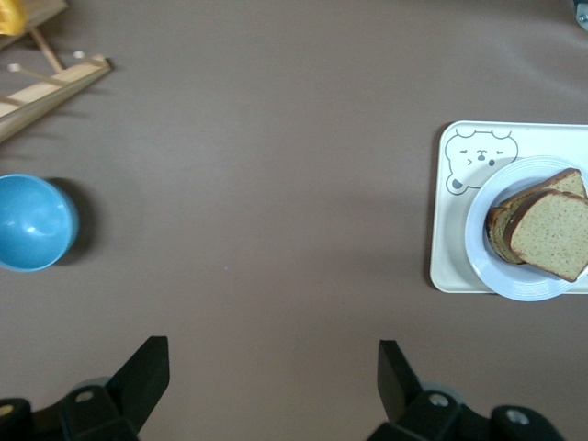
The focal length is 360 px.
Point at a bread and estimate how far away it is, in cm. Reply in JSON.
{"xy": [546, 231], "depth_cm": 48.9}
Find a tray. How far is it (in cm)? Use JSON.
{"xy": [476, 149], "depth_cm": 54.4}
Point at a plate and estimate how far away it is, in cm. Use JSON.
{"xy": [517, 282], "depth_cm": 54.9}
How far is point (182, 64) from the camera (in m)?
0.515
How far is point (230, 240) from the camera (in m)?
0.550
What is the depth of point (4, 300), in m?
0.550
